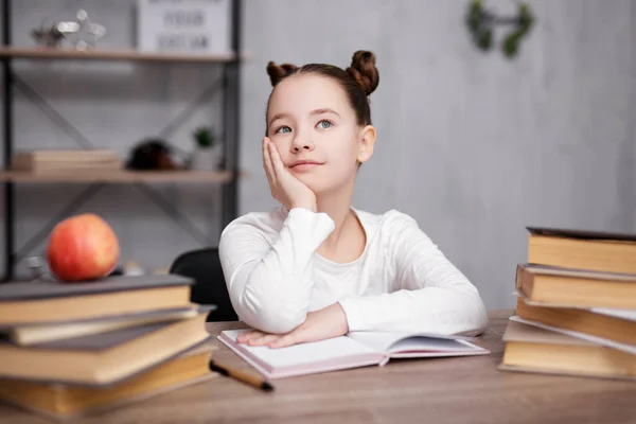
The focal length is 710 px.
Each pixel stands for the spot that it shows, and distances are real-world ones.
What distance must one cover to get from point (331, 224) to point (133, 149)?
2042 mm

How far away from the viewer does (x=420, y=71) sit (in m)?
3.44

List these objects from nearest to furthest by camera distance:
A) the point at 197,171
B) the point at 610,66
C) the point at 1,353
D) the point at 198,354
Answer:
the point at 1,353 → the point at 198,354 → the point at 197,171 → the point at 610,66

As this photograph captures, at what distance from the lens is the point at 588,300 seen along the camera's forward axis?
901 millimetres

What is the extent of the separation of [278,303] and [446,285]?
1.08 ft

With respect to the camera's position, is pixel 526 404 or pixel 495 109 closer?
pixel 526 404

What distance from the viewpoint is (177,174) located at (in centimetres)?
289

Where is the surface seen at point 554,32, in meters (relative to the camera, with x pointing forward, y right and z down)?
(3.56, 1.19, -0.90)

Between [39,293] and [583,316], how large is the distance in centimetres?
68

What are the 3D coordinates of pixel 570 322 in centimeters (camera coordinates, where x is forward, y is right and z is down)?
(95, 34, 15)

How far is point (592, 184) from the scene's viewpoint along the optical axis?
3.66 meters

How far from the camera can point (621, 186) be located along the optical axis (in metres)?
3.69

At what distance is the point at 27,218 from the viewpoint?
3160mm

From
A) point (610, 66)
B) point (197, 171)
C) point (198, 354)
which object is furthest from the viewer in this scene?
point (610, 66)

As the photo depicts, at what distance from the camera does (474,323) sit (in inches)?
45.3

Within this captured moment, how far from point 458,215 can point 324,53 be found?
103 centimetres

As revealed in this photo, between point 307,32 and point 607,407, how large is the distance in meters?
2.78

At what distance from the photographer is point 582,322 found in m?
0.94

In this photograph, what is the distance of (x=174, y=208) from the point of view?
3.29 meters

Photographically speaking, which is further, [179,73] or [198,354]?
[179,73]

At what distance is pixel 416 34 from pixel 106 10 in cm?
144

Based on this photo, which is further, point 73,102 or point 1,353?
point 73,102

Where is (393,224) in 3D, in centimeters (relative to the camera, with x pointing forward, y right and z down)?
(147, 16, 3)
